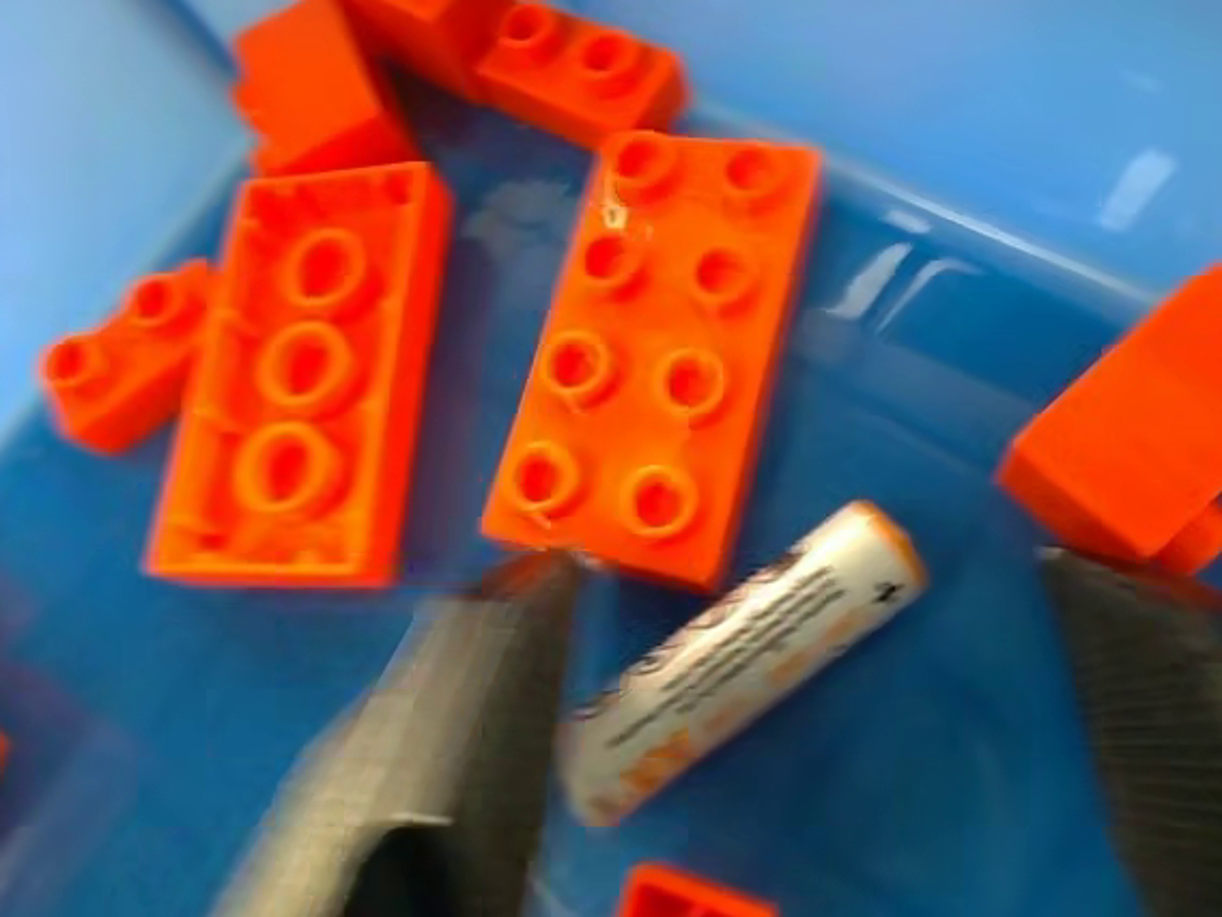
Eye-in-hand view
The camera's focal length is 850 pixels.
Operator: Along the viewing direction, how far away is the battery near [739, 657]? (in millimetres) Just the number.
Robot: 99
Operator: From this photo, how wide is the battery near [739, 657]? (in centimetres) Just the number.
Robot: 1.4
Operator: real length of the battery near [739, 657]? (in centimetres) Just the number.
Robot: 5.1
